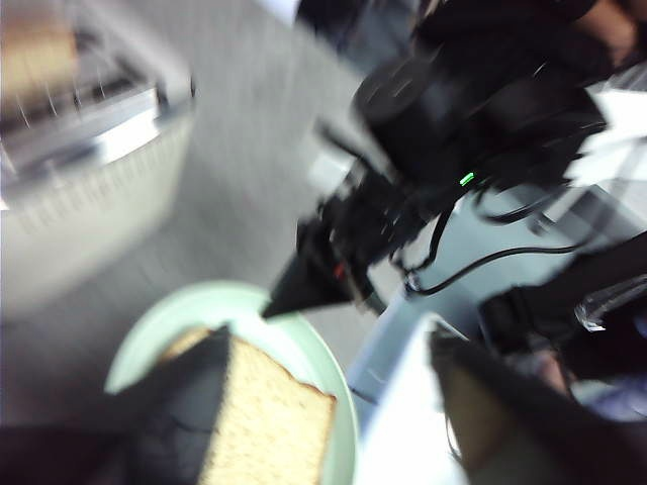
Right now, the small green light near (466, 179) is 0.186 metres from the gripper tips.
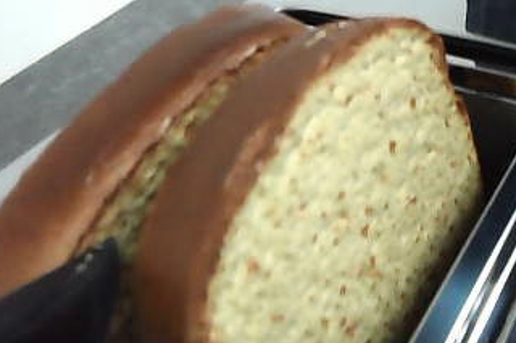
Right now, the bread near (355, 210) is 0.024 metres from the gripper tips.
